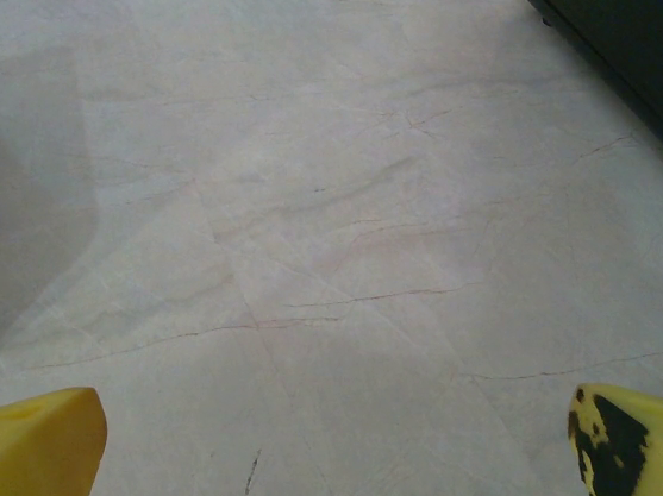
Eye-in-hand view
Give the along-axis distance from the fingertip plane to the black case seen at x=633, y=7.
5.7 inches

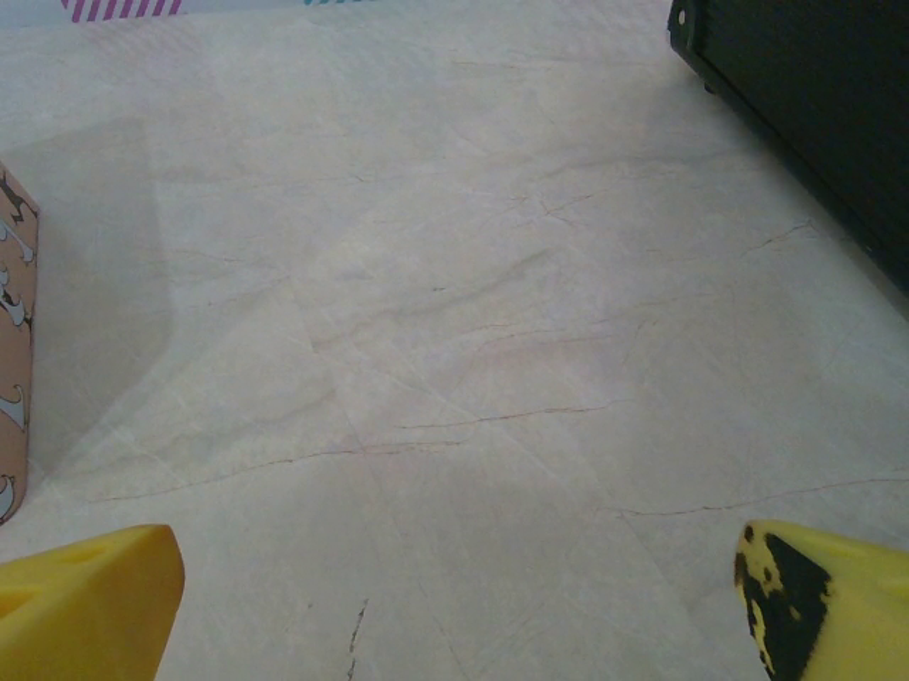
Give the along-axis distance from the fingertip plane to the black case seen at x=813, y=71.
5.7 inches

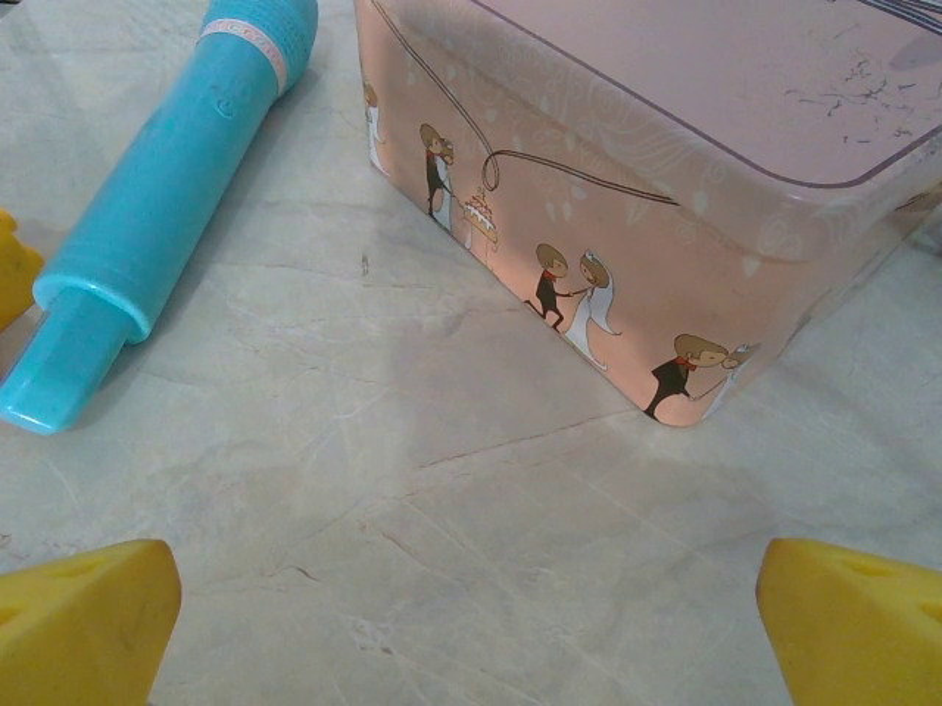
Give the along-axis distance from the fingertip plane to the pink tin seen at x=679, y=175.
2.2 inches

